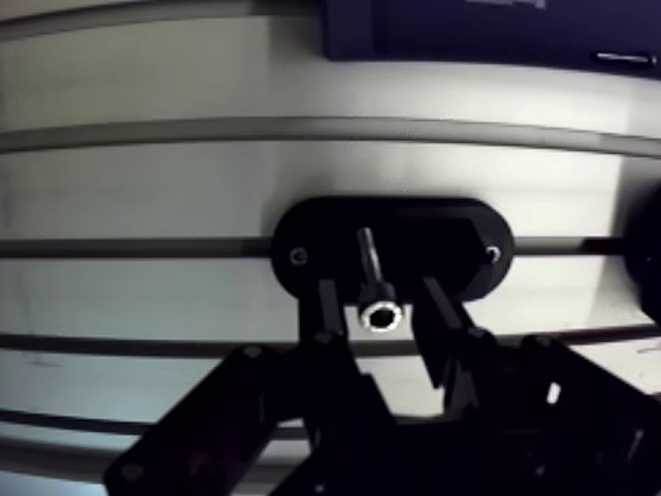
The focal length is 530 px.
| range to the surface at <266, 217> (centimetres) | 21 |
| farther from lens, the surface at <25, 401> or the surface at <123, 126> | surface at <25, 401> |
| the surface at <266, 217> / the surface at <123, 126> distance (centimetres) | 7 |
